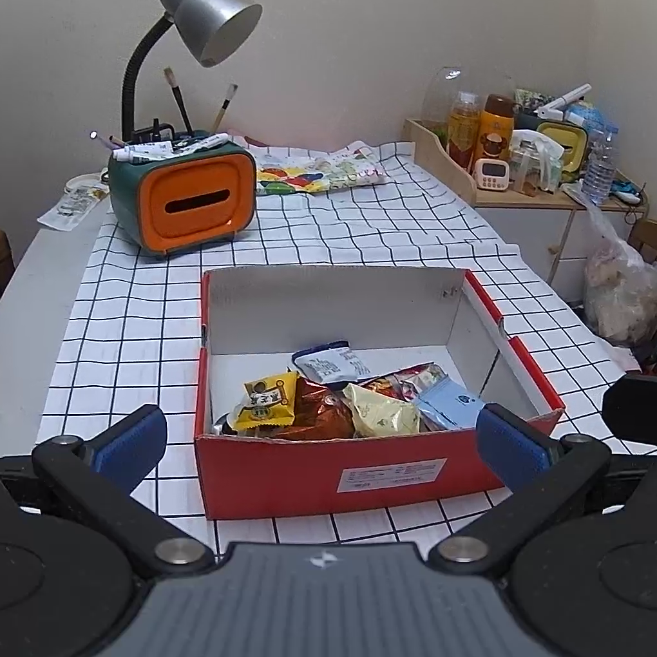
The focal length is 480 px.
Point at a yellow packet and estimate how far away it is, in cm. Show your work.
Position in the image: (271, 397)
Edge pixels: (262, 379), (267, 424)
Size in the image = sqrt((267 - 262)^2 + (424 - 379)^2) = 45 px
Real size: about 3.8 cm
Depth = focal length * real size / size in the image = 480 * 3.8 / 45 = 40.5 cm
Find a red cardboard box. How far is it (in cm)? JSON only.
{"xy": [261, 313], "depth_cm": 50.1}
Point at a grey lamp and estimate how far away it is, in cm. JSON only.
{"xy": [214, 19], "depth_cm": 64.8}
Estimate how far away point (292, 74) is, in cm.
100.8
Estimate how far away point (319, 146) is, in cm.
112.0
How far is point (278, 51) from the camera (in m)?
0.970
